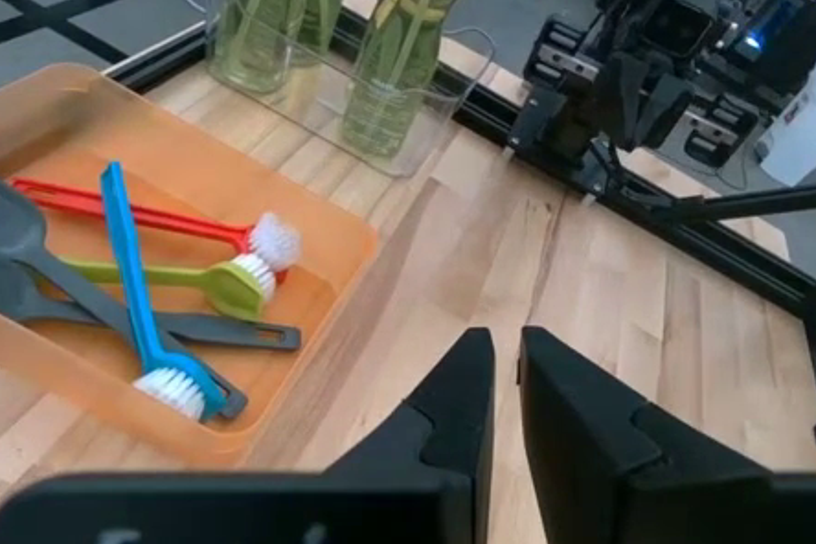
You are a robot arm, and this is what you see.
fingertip-to-red brush distance	34 cm.
